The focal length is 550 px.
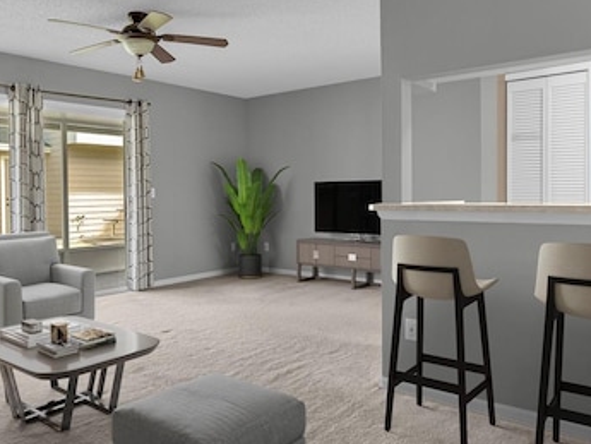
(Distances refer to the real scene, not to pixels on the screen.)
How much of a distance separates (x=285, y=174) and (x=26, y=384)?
4916 mm

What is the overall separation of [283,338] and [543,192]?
98.7 inches

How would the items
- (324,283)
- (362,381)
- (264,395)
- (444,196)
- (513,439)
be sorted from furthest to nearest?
(324,283)
(444,196)
(362,381)
(513,439)
(264,395)

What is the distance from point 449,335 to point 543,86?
8.87 feet

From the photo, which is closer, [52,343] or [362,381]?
[52,343]

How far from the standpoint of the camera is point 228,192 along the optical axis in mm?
7546

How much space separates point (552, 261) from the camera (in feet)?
7.75

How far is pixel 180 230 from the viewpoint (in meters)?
7.24

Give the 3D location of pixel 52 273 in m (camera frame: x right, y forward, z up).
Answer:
(-2.11, 4.73, -0.44)

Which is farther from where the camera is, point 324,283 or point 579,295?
point 324,283

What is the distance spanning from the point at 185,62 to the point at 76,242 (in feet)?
8.23

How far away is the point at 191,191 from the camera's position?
736 centimetres

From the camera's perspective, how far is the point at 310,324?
4980 mm

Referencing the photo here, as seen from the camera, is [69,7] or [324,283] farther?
[324,283]

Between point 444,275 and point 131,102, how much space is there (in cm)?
490

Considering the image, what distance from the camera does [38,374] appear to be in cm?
242

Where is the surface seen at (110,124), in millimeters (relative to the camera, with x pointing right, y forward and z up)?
(-2276, 6640, 1202)

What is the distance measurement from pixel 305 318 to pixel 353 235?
2.10 meters

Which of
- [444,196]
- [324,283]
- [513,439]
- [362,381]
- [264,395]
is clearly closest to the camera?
[264,395]

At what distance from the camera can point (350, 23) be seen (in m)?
4.61

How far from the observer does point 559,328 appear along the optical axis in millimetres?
2442

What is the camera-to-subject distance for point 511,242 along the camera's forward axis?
2.93 m

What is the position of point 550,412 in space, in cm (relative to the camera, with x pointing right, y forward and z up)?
(103, 236, -77)
